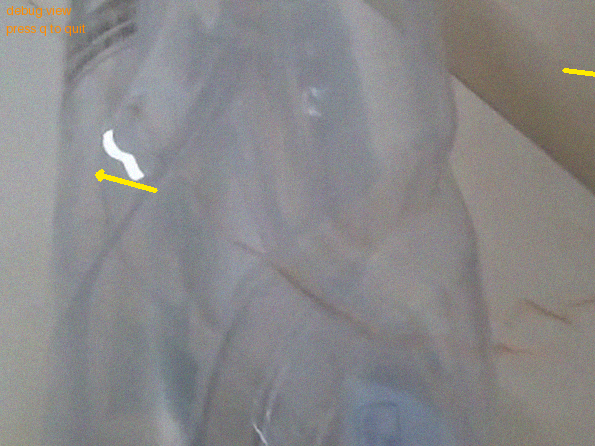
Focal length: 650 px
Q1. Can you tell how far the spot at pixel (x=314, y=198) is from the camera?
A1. ~4.8 inches

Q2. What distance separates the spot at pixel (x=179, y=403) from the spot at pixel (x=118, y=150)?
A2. ~2.0 inches

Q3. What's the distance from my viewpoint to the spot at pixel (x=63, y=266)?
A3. ~4.4 inches

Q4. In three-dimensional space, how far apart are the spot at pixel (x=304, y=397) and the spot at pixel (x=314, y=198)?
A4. ~1.5 inches

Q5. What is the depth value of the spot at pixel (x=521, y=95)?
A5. ~5.9 inches

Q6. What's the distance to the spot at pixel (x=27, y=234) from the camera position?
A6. ~4.5 inches

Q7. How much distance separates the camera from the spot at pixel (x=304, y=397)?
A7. ~4.0 inches

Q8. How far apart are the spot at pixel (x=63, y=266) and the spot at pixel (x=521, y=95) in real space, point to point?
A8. ~4.1 inches

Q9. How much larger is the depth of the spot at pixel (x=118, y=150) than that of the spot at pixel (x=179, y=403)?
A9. ~0.9 inches

